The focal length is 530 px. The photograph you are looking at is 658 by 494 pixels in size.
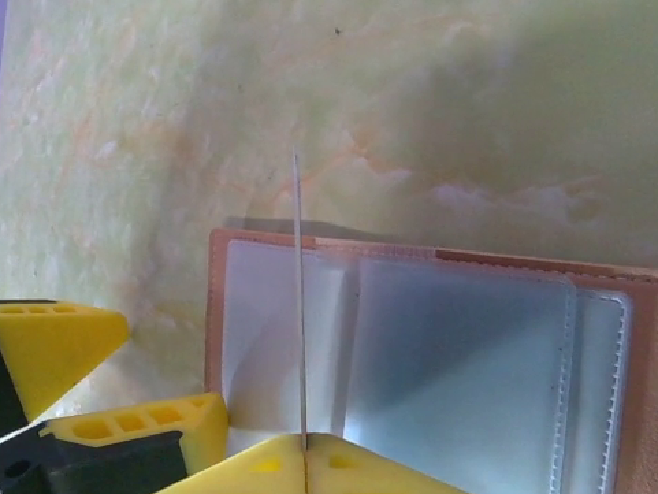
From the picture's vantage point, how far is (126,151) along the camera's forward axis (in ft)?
0.92

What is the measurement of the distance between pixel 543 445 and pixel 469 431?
17 millimetres

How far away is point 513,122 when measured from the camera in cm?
12.7

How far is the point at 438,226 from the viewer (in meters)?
0.14

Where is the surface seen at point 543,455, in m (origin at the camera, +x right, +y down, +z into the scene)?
(0.045, 0.044, 0.114)

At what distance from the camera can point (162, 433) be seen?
15.3cm

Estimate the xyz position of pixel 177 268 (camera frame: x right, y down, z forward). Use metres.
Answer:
(-0.068, 0.010, 0.234)

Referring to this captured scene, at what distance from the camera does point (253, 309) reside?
18.4cm

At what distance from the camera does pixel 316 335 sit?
0.16m

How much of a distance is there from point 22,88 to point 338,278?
0.42 meters

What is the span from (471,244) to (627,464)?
5.6 centimetres

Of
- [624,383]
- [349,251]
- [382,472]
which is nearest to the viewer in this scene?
[382,472]

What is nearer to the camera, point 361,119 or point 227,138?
point 361,119

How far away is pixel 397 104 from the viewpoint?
152 millimetres

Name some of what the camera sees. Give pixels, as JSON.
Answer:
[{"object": "credit card", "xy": [300, 293]}]

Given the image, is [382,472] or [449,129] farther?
[449,129]

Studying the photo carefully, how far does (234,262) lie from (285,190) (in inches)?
1.39

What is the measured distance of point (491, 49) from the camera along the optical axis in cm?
13.2
